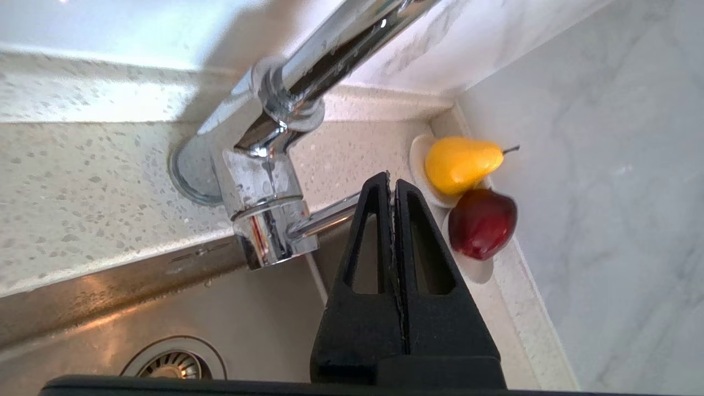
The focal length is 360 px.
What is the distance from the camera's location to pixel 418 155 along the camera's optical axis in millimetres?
488

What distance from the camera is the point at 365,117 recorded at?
43.8 centimetres

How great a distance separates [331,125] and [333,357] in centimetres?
34.4

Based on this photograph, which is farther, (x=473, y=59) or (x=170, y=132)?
(x=473, y=59)

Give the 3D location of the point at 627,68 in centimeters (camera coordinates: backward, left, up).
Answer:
(-40.5, -31.8, 15.2)

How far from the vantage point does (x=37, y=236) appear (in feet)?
0.604

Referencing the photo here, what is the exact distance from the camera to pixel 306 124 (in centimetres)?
19.4

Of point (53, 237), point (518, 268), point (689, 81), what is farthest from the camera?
point (518, 268)

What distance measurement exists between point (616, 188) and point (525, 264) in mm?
146

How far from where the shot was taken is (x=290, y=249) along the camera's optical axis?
0.656ft

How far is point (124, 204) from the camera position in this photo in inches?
8.49

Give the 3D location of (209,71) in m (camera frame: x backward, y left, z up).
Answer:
(-0.239, 0.095, 0.087)

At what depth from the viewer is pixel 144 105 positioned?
22.6 centimetres

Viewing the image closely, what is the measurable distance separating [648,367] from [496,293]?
185 mm

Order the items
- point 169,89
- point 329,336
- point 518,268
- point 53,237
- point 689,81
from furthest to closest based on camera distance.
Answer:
point 518,268 > point 689,81 > point 169,89 > point 53,237 > point 329,336

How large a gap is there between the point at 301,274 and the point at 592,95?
467 mm

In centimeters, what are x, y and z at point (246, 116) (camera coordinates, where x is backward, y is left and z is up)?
(-18.7, 5.5, 4.4)

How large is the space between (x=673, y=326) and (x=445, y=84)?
39.5cm

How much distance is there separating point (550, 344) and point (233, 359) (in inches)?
16.74

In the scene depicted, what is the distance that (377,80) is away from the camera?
388 mm

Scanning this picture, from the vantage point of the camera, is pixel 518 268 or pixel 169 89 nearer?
pixel 169 89

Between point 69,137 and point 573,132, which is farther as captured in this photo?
point 573,132

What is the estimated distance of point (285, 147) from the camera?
0.205 meters
